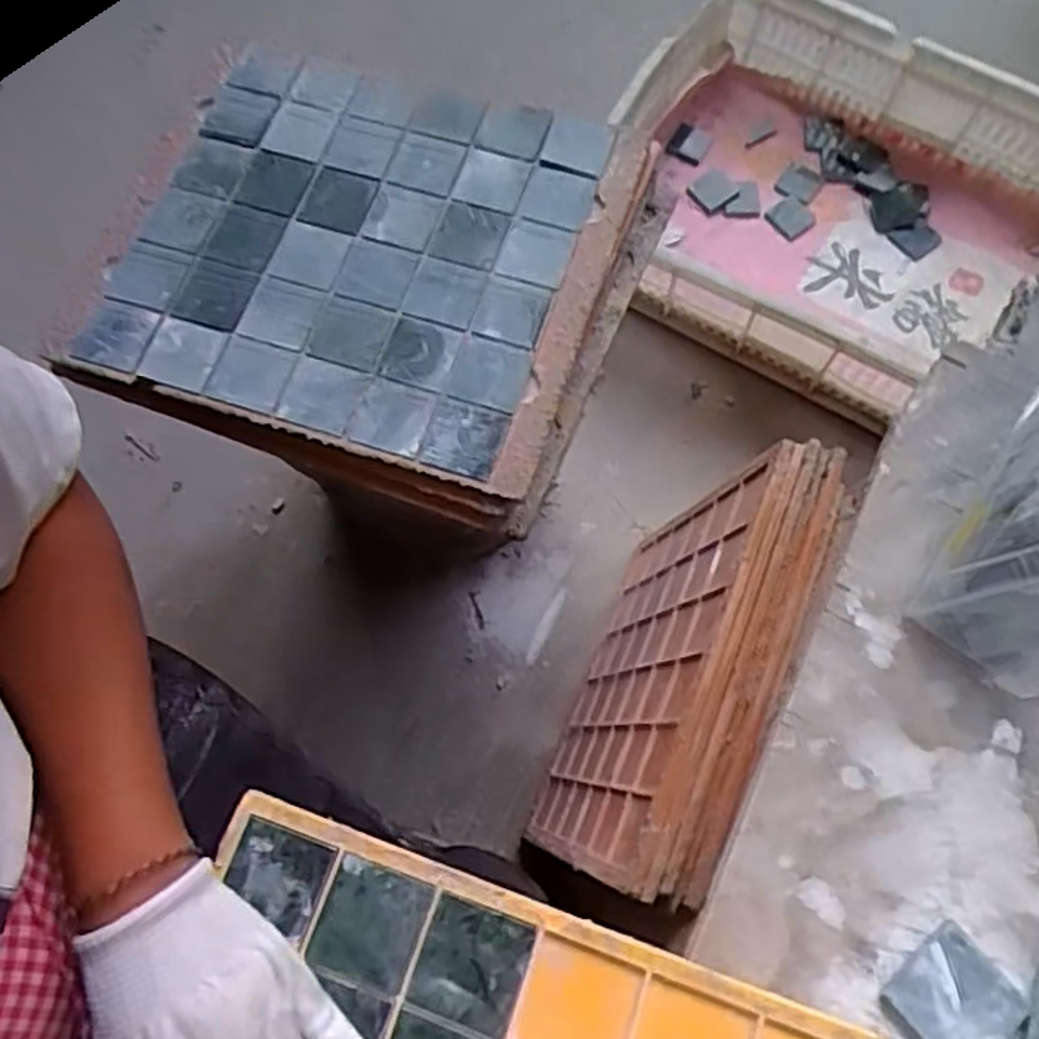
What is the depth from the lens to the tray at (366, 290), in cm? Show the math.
Edge pixels: (104, 272), (528, 388)
True span across the line of sight ≈ 29.4 cm
Apparent span = √((528 − 104)² + (388 − 272)²) = 440 px
Focal length ≈ 850 px
Distance = focal length × true span / apparent span = 850 × 29.4 / 440 = 56.8 cm
